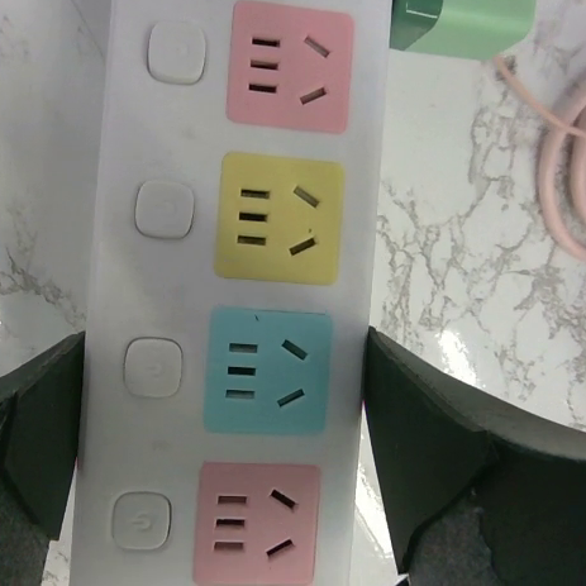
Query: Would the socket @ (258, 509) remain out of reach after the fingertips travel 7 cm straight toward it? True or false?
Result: false
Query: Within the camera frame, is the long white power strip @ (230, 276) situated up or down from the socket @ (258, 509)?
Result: up
